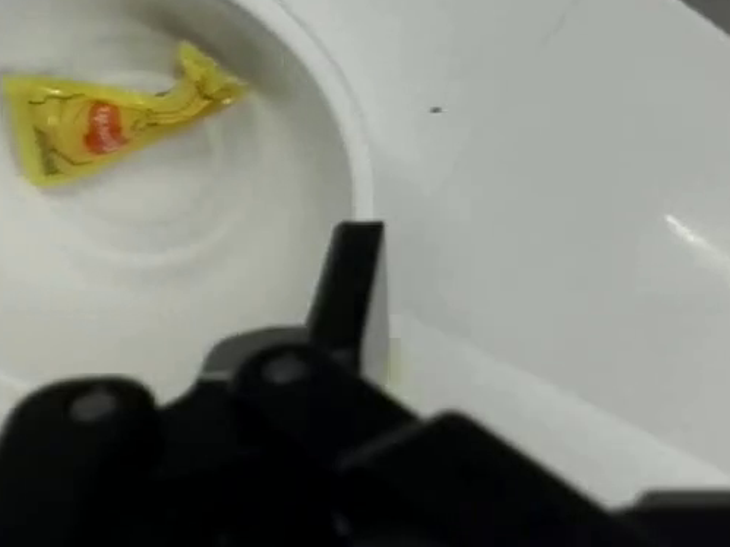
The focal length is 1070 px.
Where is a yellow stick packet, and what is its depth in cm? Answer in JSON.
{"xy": [84, 125], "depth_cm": 32.8}
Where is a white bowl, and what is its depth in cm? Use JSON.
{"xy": [12, 285], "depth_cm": 33.8}
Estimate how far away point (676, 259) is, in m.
0.373
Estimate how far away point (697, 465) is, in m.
0.394
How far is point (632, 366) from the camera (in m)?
0.382
